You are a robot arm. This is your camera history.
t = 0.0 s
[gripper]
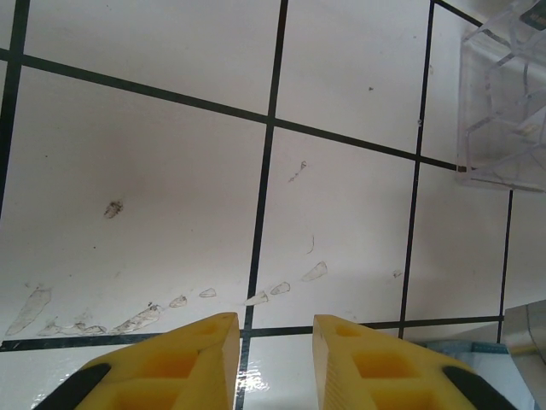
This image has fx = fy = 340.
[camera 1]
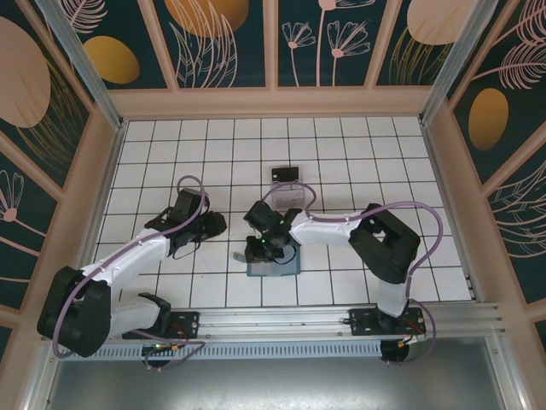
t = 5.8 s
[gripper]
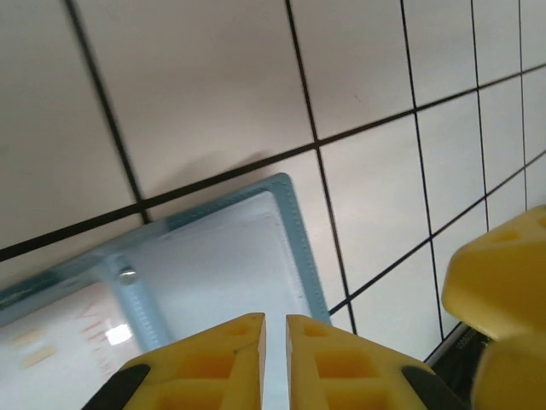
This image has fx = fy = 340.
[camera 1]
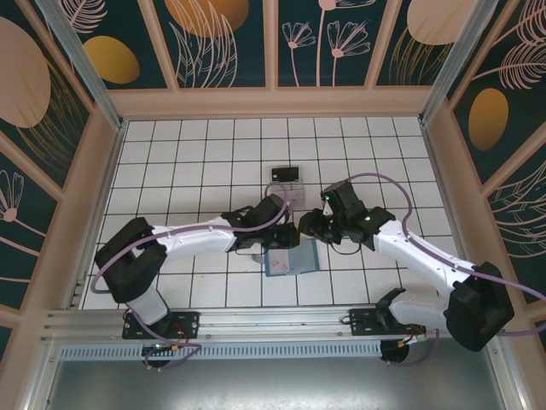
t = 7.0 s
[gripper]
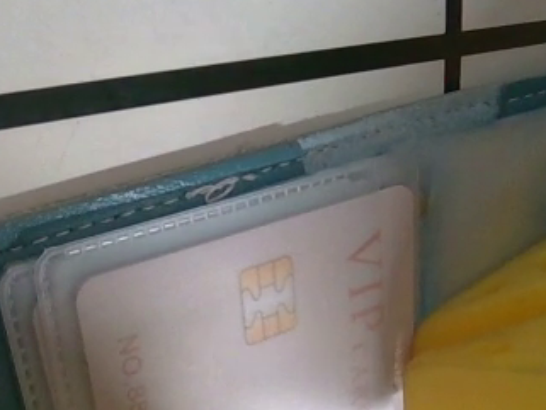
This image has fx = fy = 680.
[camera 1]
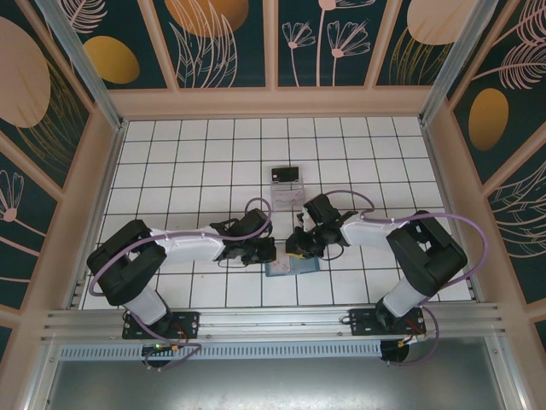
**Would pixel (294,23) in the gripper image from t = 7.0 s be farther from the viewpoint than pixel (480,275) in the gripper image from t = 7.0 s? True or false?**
false

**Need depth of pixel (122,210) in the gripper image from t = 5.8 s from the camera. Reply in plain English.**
Maybe 5.2 inches.

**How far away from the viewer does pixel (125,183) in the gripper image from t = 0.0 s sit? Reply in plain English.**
It's about 5.2 inches away.

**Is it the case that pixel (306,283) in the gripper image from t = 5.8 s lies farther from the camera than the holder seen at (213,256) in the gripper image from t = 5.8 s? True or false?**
true

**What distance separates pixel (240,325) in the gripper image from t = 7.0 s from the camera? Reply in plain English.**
That's 3.6 inches.

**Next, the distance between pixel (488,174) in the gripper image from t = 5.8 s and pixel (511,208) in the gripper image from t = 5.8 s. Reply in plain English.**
Approximately 2.9 inches.

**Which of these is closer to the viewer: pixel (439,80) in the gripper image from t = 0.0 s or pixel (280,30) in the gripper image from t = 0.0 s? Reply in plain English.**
Pixel (280,30) in the gripper image from t = 0.0 s is nearer the lens.

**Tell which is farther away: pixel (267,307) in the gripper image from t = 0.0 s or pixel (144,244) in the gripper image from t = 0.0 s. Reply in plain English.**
It's pixel (267,307) in the gripper image from t = 0.0 s.

